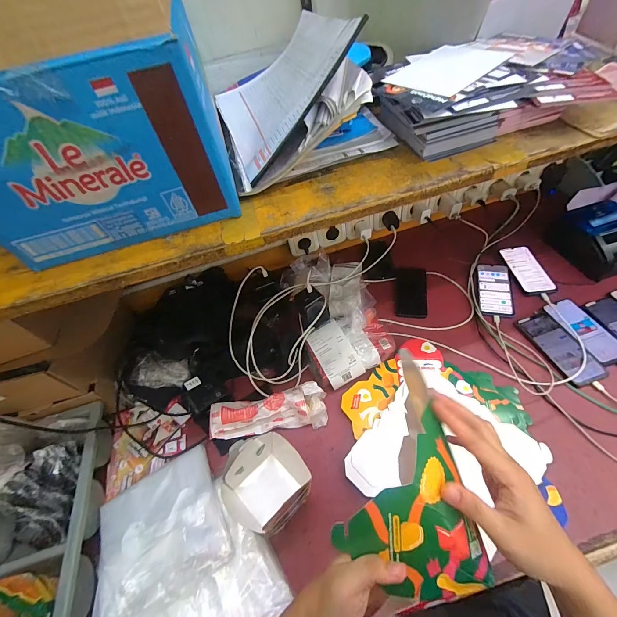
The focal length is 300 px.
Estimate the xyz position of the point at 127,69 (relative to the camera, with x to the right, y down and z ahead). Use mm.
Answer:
(-150, -198, 246)

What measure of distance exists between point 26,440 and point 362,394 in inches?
26.12

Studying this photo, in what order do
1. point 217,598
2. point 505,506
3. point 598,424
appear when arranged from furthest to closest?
point 598,424 > point 217,598 > point 505,506

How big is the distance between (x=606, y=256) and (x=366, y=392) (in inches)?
26.11

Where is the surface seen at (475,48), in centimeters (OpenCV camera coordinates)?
(24.5, -38.1, 43.5)

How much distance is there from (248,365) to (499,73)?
0.634m

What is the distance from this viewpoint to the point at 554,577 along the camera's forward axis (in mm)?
213

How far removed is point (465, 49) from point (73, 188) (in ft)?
1.815

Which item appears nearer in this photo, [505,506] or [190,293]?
[505,506]

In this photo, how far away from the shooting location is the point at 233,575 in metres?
0.477

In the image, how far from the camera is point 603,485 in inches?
19.49

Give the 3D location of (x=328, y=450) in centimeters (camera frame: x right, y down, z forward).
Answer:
(3.9, 28.0, 58.7)

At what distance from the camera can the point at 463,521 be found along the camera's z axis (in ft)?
0.787

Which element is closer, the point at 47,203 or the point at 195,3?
the point at 47,203

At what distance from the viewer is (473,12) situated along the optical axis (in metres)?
0.458

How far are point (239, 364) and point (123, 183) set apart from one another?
1.530ft

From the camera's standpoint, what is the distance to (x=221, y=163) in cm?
32.6

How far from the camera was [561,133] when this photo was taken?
407 mm

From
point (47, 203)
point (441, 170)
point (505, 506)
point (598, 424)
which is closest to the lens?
point (505, 506)

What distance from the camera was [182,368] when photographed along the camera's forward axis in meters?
0.685

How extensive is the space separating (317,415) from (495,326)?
46.3 centimetres

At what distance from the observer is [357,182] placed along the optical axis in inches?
15.49

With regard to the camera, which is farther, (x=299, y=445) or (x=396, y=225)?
(x=396, y=225)
